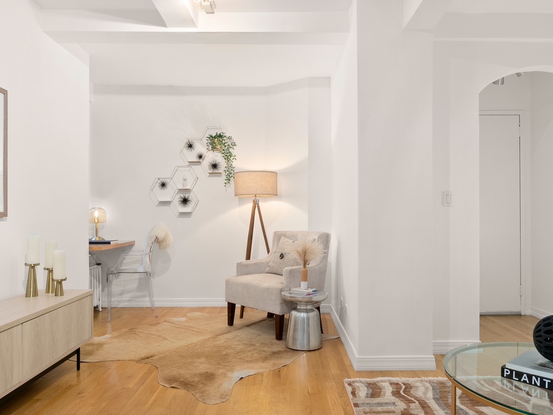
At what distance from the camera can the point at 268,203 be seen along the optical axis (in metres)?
5.97

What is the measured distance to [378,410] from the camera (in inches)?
107

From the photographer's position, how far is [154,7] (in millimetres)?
3862

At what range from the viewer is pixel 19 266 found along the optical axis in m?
3.45

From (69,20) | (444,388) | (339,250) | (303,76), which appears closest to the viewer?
(444,388)

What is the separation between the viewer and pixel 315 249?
14.1ft

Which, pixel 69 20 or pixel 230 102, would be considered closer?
pixel 69 20

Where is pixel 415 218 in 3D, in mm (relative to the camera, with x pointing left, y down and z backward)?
(-996, 76, -3482)

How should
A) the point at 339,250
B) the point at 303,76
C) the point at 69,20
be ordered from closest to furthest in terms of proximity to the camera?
1. the point at 69,20
2. the point at 339,250
3. the point at 303,76

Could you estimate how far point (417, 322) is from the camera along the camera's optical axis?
11.4 feet

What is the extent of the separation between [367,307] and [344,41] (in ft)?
7.12

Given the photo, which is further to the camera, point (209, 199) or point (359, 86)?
point (209, 199)

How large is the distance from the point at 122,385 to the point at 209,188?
10.2 ft

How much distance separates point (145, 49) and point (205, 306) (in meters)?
2.95

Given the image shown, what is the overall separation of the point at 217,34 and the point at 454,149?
208 centimetres

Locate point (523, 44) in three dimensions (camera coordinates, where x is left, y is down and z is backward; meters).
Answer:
(-1.99, -1.31, -3.94)

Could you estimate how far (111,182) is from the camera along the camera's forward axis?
6.04 m

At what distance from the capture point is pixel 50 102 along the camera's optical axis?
396 centimetres

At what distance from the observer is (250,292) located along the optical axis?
4623 millimetres

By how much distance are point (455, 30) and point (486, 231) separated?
88.4 inches

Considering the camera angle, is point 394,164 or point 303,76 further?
point 303,76

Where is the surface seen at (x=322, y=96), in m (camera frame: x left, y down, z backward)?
(-0.53, -1.25, -5.58)

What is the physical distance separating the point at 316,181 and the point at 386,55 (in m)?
2.29
